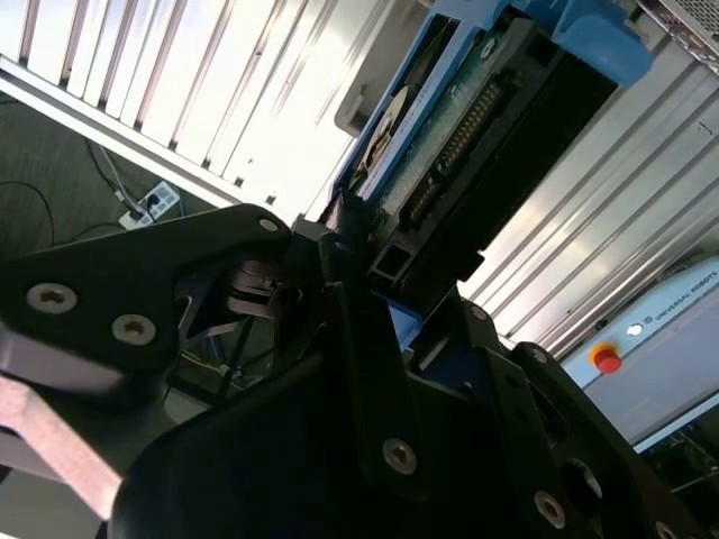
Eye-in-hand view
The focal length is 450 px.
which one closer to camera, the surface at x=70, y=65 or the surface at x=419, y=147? the surface at x=419, y=147
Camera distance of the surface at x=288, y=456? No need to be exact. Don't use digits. seven centimetres
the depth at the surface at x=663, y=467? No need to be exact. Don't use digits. one hundred ninety-two centimetres
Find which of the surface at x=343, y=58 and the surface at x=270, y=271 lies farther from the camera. the surface at x=343, y=58
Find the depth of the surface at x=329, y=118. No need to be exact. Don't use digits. forty-six centimetres
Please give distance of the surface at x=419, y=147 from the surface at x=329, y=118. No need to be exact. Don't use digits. thirty-six centimetres
